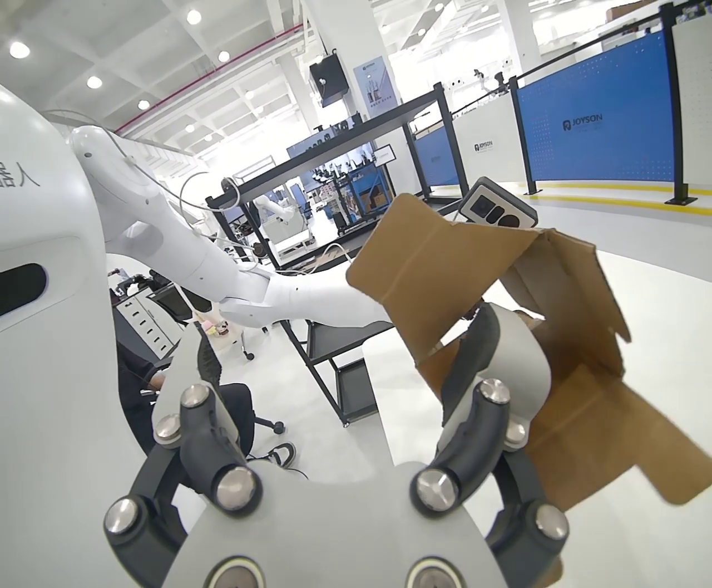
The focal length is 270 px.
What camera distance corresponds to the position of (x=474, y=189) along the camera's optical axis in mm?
247

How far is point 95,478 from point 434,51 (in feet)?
19.712

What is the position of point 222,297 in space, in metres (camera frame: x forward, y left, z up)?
(0.438, 0.201, -0.006)

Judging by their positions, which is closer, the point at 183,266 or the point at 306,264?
the point at 183,266

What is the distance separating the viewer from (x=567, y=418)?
11.8 centimetres

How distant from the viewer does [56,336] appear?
6.43 inches

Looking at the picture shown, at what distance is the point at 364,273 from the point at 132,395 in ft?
3.228

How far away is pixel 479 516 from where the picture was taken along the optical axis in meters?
0.290

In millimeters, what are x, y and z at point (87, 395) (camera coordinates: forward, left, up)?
(196, 195, -76)

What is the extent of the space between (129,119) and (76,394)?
5998 mm

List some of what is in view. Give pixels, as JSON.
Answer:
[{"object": "carton", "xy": [583, 400]}]

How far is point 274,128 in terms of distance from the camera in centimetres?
484.8

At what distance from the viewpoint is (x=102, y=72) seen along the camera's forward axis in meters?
3.258

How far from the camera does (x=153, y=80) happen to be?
3807mm

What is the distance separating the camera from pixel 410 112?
73.4 centimetres

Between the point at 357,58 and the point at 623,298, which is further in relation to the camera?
the point at 357,58

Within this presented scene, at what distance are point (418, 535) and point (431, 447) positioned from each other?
0.390 meters

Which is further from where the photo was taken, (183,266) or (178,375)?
(183,266)
